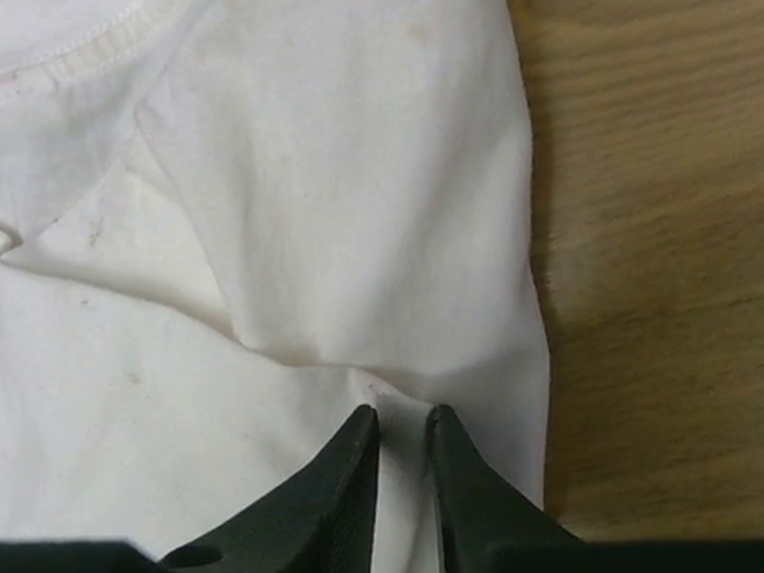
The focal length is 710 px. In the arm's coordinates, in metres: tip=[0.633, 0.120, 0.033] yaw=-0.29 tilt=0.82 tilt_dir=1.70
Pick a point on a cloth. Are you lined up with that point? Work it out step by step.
Cloth: at (192, 188)
Spot straight below the gripper: (409, 417)
Gap right in the image ≈ -0.044 m
Gap up in the image ≈ 0.049 m
Image right, in the arm's axes = (cos(yaw), sin(yaw)) = (cos(-0.29), sin(-0.29)) = (0.958, -0.286)
Image up, in the arm's axes = (-sin(yaw), cos(yaw)) = (0.286, 0.958)
Move = gap right · image right + gap up · image up = -0.044 · (0.958, -0.286) + 0.049 · (0.286, 0.958) = (-0.028, 0.060) m
Goal = tip + move = (0.633, 0.120) + (-0.028, 0.060) = (0.605, 0.180) m
Distance to move = √((-0.028)² + 0.060²) = 0.066 m
Lined up (within 0.02 m)? 0.066 ≥ 0.02, so no
